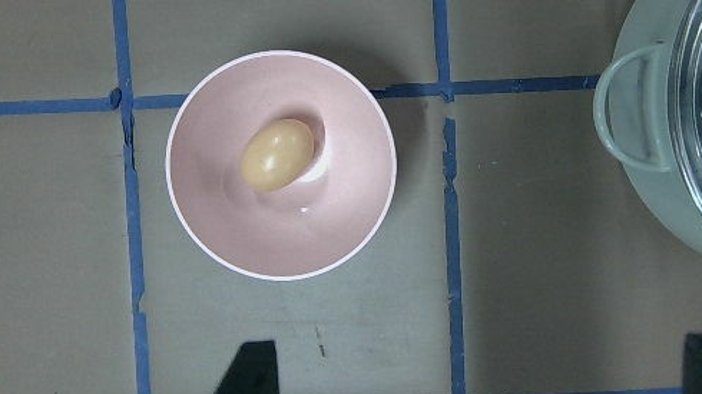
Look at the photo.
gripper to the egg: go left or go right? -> left
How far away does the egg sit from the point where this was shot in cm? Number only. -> 45.4
